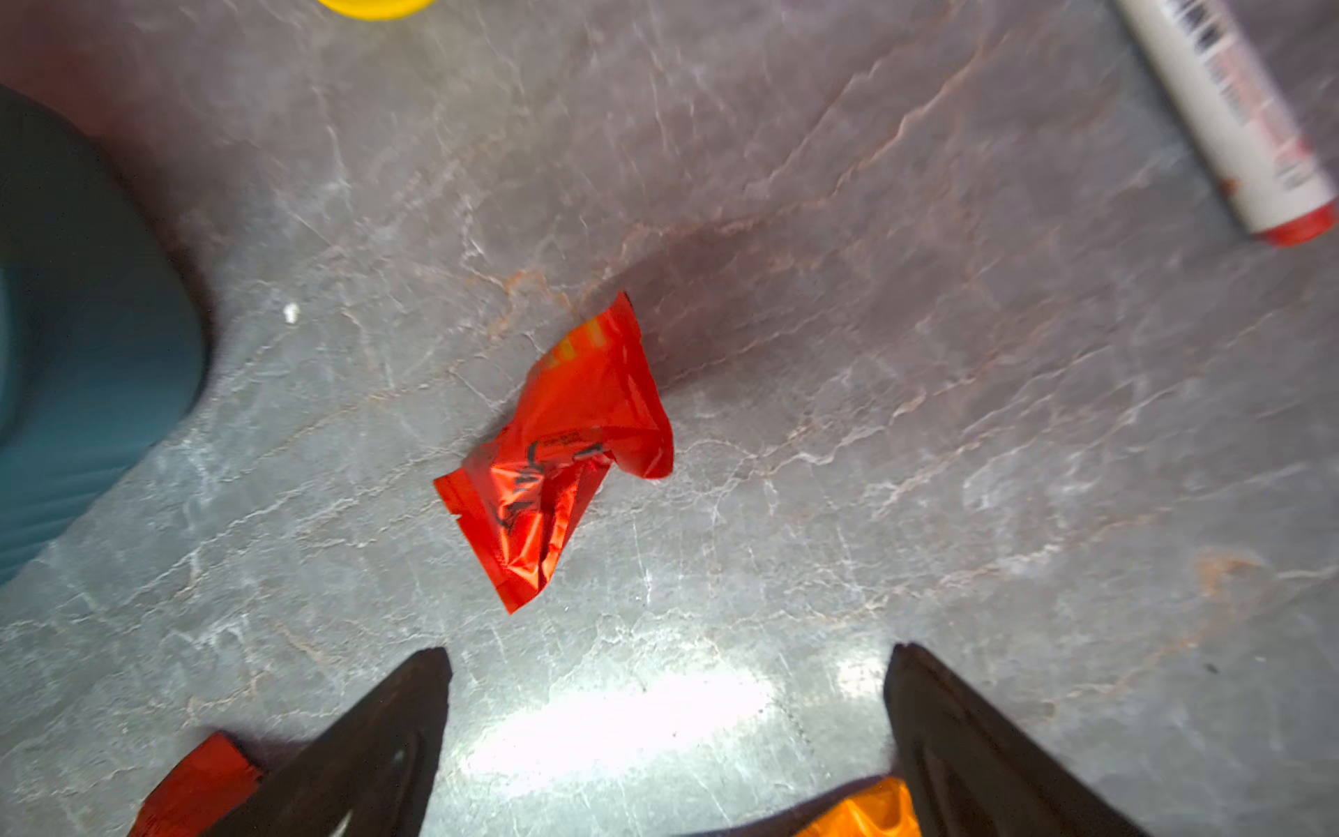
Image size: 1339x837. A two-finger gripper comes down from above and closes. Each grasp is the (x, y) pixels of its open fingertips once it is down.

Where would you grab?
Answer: [[510, 383], [618, 508]]

